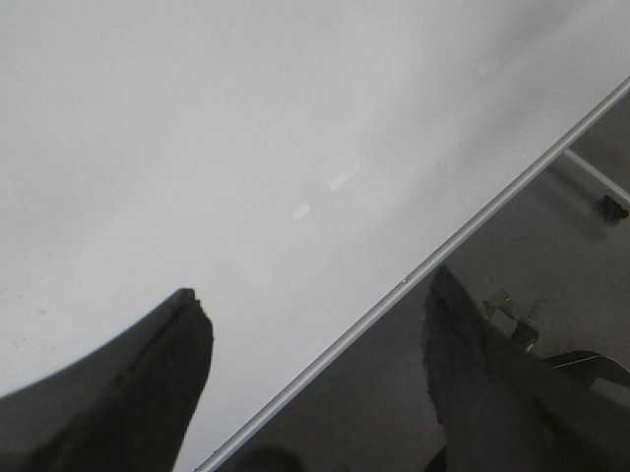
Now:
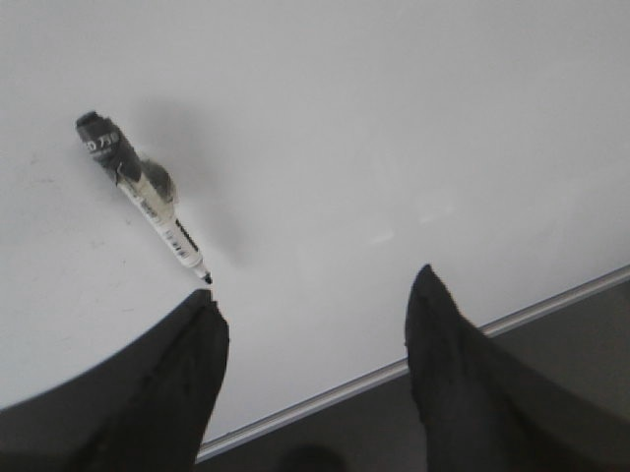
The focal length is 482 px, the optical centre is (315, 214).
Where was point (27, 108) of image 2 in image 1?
out of view
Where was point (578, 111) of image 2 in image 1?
[429, 65]
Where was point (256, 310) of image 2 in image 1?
hidden
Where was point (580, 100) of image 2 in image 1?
[427, 55]
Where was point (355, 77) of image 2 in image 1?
[217, 101]
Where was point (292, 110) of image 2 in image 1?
[167, 152]
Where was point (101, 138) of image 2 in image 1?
out of view
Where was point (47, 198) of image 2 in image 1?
out of view
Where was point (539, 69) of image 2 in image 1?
[383, 39]
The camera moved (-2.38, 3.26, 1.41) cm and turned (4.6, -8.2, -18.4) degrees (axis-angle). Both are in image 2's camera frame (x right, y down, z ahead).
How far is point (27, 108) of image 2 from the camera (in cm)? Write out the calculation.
Match in image 1: out of view, so can't triangulate
Depth ~ 28.6 cm
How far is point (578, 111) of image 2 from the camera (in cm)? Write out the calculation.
Match in image 1: (429, 65)
Lens distortion: small
Corrected for the turn = (429, 65) rotated by (-4.6, 8.2, 18.4) degrees = (538, 155)
Shift in y = 155 - 111 = 44 px
Pixels from centre = 155 - 214 = -59 px
Depth = (focal length * move down - pixels from centre * move ahead) / shift = (482 * 3.26 - (-59) * 1.41) / 44 = (1571.32 - (-83.19)) / 44 = 1654.51 / 44 = 37.6 cm
